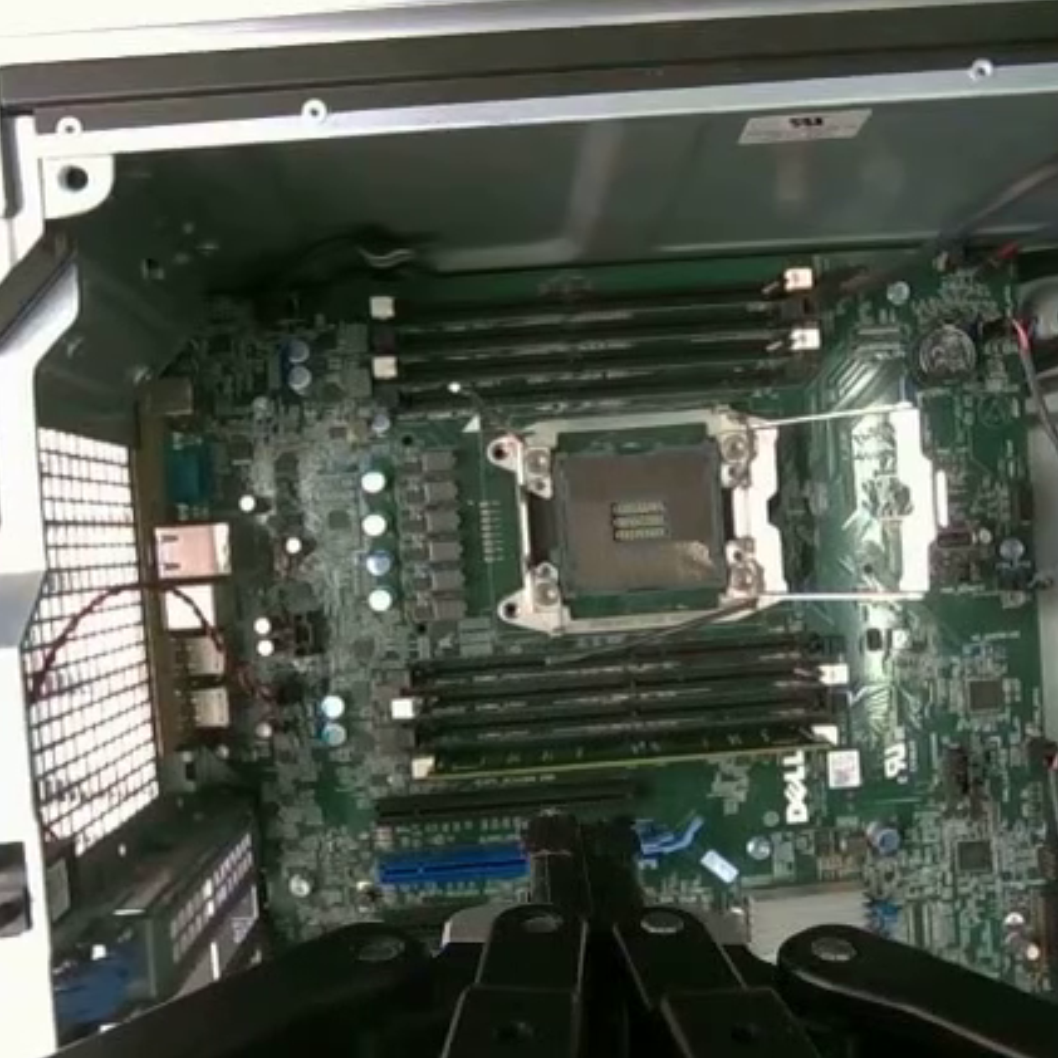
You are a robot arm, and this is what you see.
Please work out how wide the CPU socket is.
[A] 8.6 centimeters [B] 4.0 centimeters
A
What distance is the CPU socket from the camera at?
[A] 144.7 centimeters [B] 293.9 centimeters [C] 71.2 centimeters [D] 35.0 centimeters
D
